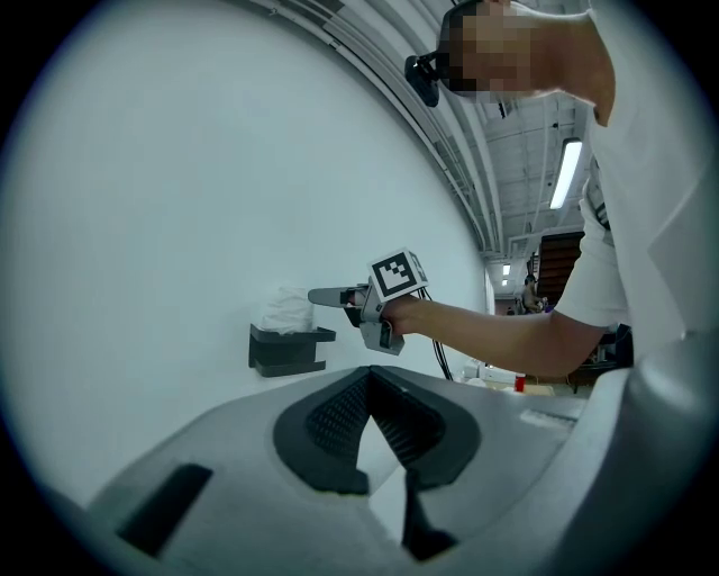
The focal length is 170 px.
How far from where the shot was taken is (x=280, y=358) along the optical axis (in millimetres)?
342

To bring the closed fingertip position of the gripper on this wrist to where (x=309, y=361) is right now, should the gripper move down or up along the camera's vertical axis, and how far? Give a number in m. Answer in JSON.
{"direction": "down", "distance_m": 0.136}

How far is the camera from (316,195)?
0.462 metres

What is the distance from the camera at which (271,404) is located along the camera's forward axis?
0.061m

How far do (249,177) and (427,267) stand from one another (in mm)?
976

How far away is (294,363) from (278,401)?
13.77 inches

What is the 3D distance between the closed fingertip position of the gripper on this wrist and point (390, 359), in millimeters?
619

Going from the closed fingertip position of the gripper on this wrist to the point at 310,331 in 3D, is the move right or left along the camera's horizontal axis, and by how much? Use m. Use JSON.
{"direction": "left", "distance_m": 0.115}

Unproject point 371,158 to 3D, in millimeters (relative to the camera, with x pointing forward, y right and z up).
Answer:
(677, 45, 601)

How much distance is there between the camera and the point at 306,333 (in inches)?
12.43

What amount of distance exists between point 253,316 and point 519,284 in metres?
6.913

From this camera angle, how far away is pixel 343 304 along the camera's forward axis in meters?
0.282

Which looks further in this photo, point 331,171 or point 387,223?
point 387,223

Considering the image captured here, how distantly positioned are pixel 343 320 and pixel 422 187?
112.9 cm

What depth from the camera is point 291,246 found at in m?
0.405

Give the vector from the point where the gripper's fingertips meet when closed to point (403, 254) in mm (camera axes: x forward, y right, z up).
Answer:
(128, 53, 100)

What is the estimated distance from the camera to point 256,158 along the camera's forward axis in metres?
0.328

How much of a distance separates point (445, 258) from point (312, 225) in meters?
1.189

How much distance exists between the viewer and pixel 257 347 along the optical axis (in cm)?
30.9

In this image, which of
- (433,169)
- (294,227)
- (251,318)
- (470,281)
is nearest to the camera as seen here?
(251,318)

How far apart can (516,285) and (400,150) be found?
6.304 metres

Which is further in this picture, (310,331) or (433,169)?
(433,169)

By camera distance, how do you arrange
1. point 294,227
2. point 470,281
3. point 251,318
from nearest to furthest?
point 251,318
point 294,227
point 470,281

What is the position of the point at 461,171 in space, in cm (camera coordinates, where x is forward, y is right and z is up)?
(141.5, 103.5, 120.5)

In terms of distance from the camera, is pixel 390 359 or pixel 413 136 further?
pixel 413 136

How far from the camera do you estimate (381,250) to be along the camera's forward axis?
673 mm

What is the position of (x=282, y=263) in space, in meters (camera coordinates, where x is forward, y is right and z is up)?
(0.386, -0.191, 0.057)
